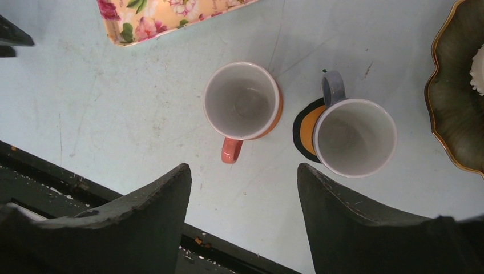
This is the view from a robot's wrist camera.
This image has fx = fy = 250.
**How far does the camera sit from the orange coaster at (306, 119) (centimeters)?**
30.2 centimeters

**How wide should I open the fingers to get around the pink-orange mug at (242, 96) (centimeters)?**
6.9 centimeters

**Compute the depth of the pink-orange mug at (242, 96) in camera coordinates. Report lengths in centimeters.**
29.9 centimeters

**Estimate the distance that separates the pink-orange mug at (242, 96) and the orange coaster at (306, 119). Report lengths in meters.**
0.083 meters

